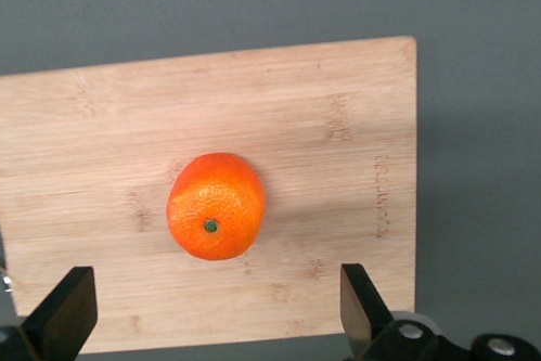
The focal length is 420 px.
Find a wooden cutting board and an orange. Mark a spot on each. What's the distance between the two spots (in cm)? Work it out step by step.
Wooden cutting board: pixel (80, 150), depth ≈ 31.4 cm
Orange: pixel (215, 209), depth ≈ 26.7 cm
Difference in the image plane ≈ 11.0 cm
Depth difference = 31.4 - 26.7 = 4.7 cm
Straight-line distance = √(difference in the image plane² + depth difference²) = √(11.0² + 4.7²) = 12.0 cm
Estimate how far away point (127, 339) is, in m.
0.356
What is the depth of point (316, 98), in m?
0.304
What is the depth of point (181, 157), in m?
0.316
